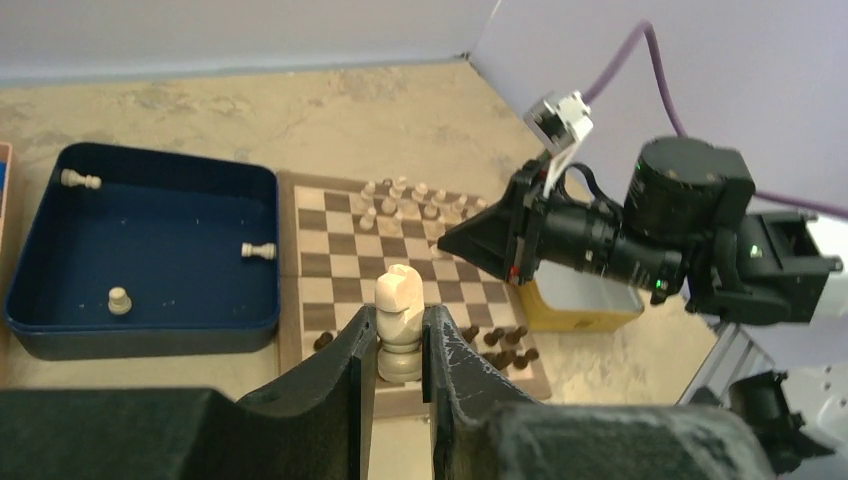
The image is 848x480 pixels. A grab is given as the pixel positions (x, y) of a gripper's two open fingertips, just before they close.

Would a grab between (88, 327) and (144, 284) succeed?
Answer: Yes

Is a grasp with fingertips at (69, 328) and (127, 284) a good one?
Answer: No

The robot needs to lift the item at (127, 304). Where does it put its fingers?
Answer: [[92, 313], [145, 300]]

